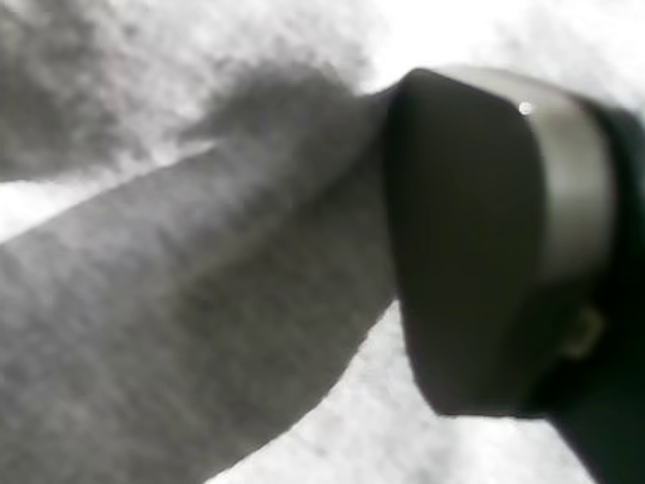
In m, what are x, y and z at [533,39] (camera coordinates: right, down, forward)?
(0.026, -0.026, 0.112)

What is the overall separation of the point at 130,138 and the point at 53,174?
1.1cm

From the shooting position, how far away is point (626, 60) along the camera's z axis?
11.7 centimetres

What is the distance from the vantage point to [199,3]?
0.336 feet

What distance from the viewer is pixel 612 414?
8.1cm

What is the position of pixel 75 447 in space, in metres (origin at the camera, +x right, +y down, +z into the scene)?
(-0.030, 0.025, 0.098)

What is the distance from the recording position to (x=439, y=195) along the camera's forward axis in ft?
0.292

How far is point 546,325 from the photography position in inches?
3.09

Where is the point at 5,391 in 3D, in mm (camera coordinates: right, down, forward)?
(-38, 18, 94)

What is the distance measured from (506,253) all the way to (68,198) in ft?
0.160

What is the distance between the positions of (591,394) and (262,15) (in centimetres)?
5.6

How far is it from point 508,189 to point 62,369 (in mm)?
54

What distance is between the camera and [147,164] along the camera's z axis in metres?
0.096

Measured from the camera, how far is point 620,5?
11.6 cm

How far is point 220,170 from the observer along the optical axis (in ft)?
0.318

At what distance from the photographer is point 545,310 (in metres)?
0.077
